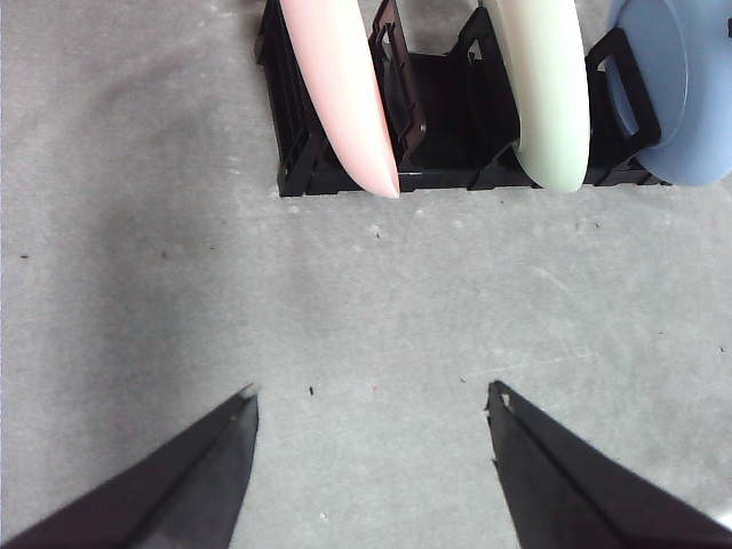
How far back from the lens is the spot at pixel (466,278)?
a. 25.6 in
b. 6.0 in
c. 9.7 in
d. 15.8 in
d. 15.8 in

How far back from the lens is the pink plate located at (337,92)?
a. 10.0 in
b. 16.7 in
a. 10.0 in

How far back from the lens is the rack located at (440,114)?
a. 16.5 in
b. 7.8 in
a. 16.5 in

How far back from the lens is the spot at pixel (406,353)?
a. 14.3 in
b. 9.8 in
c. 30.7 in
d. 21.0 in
a. 14.3 in

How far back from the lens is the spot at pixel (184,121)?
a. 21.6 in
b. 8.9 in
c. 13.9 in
c. 13.9 in

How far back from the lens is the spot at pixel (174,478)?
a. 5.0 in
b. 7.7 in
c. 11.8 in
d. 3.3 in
d. 3.3 in

